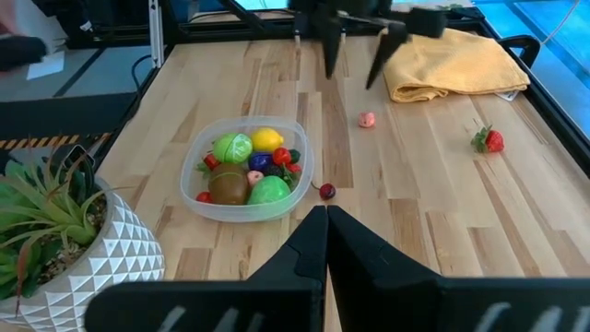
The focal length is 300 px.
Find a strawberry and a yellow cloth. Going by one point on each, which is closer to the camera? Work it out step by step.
Strawberry: at (486, 142), depth: about 43.3 cm
Yellow cloth: at (459, 64), depth: about 53.7 cm
Depths: 43.3 < 53.7
Answer: strawberry
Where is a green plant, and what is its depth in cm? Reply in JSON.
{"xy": [50, 194], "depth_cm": 21.6}
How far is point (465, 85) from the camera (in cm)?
52.4
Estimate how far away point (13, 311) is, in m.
0.22
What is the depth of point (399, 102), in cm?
53.0
